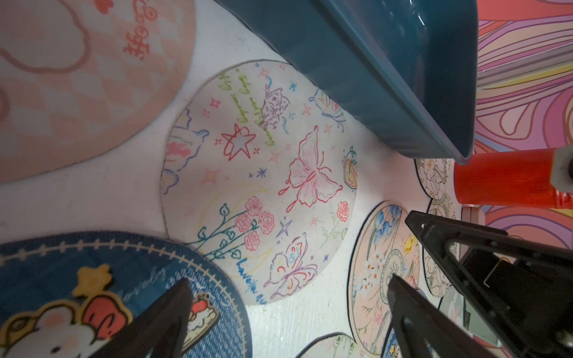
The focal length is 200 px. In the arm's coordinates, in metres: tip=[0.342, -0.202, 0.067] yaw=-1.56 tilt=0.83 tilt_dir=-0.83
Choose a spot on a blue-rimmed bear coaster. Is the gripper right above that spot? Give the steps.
Blue-rimmed bear coaster: pixel (80, 281)
Spot straight below the gripper: (238, 258)
Error right in the picture ≈ -0.076 m
Error up in the picture ≈ 0.006 m, ignoring height (the point only appears below the landing spot because of the viewpoint)
Picture right, in the arm's axes = (cos(yaw), sin(yaw)) = (cos(-1.56), sin(-1.56)) = (0.011, -1.000)
Picture up, in the arm's axes = (-sin(yaw), cos(yaw)) = (1.000, 0.011)
Move = error right × picture right + error up × picture up = -0.076 × (0.011, -1.000) + 0.006 × (1.000, 0.011) = (0.005, 0.076) m
Target = tip + move = (0.342, -0.202) + (0.005, 0.076) = (0.347, -0.126) m
Distance to move = √(0.005² + 0.076²) = 0.076 m
Lined up (within 0.02 m)? 0.076 ≥ 0.02, so no
